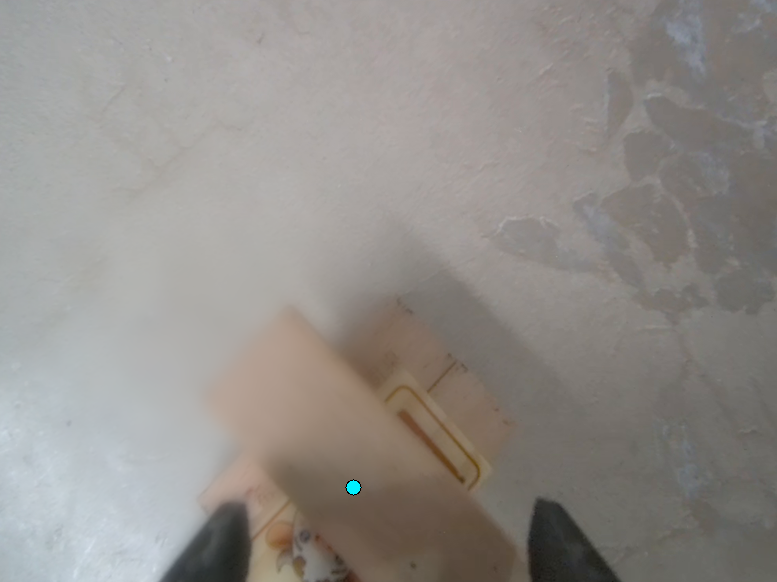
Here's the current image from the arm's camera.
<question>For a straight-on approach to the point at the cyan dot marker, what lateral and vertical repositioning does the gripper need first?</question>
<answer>I'd say 0.6 cm to the left and 0.1 cm up.</answer>
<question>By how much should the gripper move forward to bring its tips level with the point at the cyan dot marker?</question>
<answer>About 1.0 cm.</answer>
